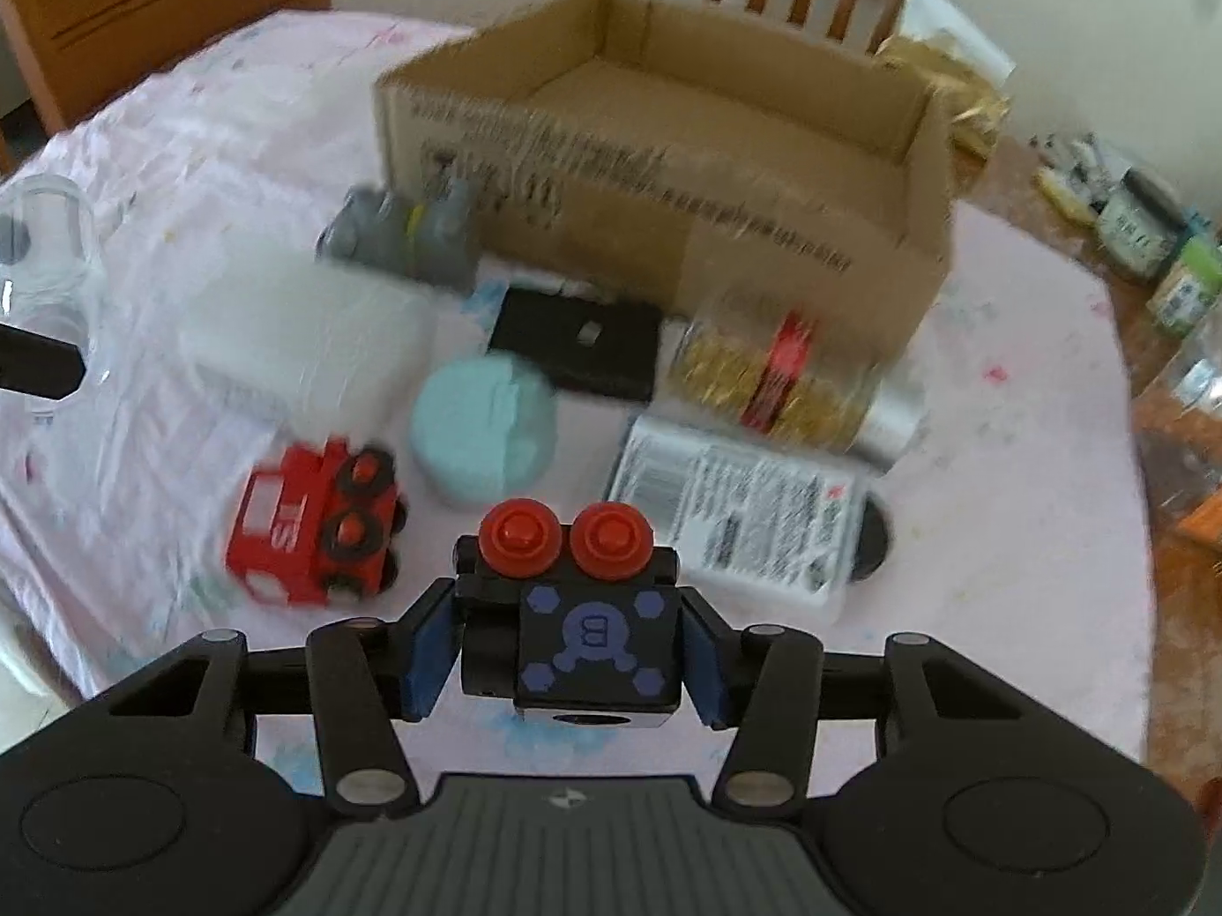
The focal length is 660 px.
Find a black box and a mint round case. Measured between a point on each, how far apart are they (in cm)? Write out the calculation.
Black box: at (581, 344), depth ≈ 26.0 cm
Mint round case: at (488, 432), depth ≈ 21.6 cm
Gap across the image ≈ 4.8 cm
Depth gap = 26.0 - 21.6 = 4.4 cm
Distance = √(gap across the image² + depth gap²) = √(4.8² + 4.4²) = 6.5 cm
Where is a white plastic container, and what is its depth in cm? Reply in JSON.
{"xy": [299, 335], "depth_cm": 20.9}
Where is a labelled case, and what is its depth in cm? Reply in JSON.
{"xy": [748, 520], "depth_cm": 20.5}
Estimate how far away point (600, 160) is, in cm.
23.6
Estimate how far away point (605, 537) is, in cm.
13.1
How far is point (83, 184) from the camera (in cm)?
31.7
